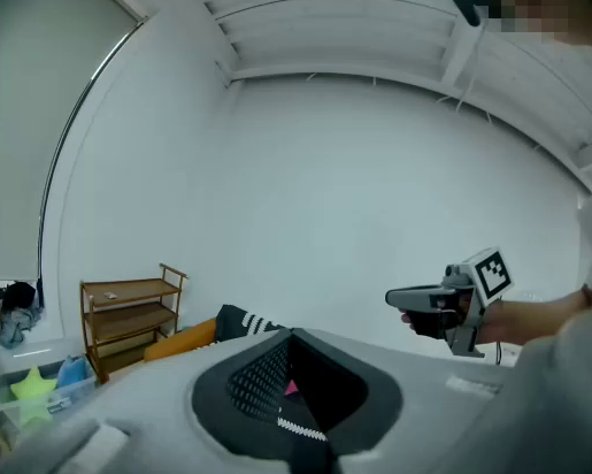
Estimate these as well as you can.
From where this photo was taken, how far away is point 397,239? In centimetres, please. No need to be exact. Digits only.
106
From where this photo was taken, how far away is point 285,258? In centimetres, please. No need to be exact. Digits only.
120
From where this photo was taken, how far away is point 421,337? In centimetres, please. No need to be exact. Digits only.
92
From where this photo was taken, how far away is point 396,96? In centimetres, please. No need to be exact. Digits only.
121
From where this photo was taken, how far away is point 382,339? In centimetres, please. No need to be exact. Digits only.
97
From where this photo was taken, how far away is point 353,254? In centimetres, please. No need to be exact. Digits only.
111
